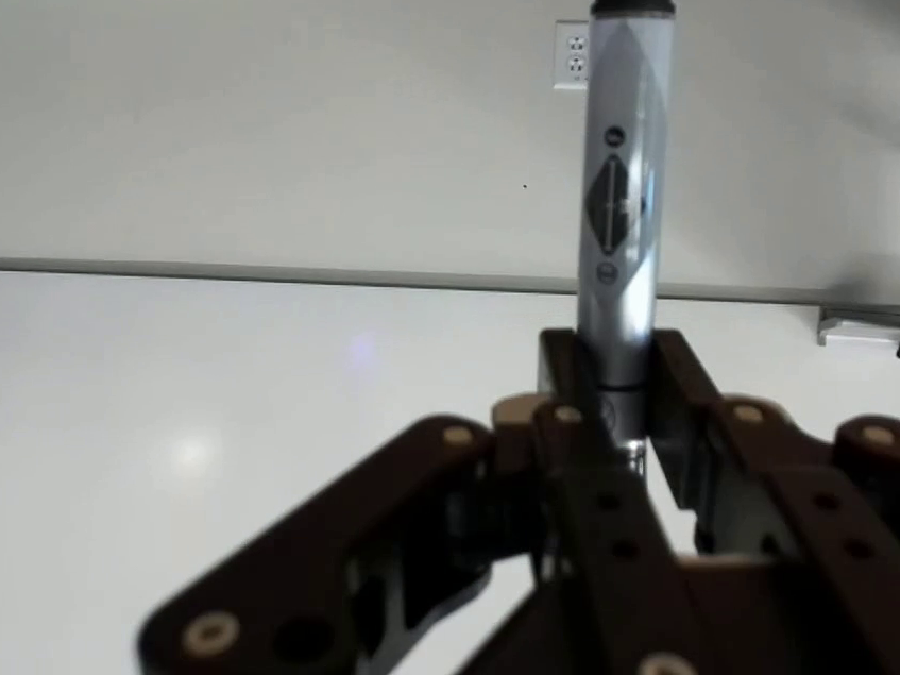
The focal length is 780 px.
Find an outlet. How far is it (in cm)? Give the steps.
Position in the image: (572, 30)
Edges: (571, 21), (571, 89)
Span in the image = 89 - 21 = 68 px
Real span ≈ 11.0 cm
Depth = focal length × real span / span in the image = 780 × 11.0 / 68 = 126.2 cm
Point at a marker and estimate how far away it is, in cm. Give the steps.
Position in the image: (633, 1)
Edges: (582, 202), (661, 207)
Span in the image = √((661 - 582)² + (207 - 202)²) = 79 px
Real span ≈ 1.5 cm
Depth = focal length × real span / span in the image = 780 × 1.5 / 79 = 14.8 cm
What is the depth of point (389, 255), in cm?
126.9
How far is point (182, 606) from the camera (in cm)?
8.6
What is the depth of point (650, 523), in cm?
9.3
